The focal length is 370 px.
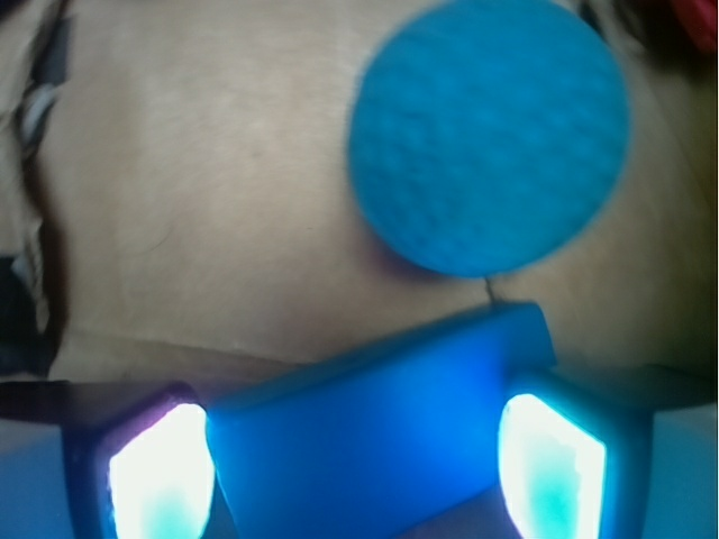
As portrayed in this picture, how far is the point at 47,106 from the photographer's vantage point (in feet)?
0.263

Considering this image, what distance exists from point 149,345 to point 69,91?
0.206 ft

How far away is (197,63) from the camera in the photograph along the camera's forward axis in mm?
83

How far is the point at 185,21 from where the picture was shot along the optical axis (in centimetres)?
8.1

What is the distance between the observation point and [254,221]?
0.288 feet

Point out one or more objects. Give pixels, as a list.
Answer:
- blue block [371,426]

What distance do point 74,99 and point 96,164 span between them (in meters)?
0.016

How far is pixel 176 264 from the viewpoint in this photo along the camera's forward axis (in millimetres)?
87

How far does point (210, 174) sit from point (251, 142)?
0.012 metres

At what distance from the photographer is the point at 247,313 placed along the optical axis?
8.9 cm

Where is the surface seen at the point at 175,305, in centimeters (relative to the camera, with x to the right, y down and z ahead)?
(-4.0, 0.7, 8.8)

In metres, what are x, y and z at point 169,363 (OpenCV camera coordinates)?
(-0.042, 0.022, 0.089)

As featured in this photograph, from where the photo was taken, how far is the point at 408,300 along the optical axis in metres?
0.092

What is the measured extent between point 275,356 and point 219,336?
1.4cm

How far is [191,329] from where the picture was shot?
89 millimetres
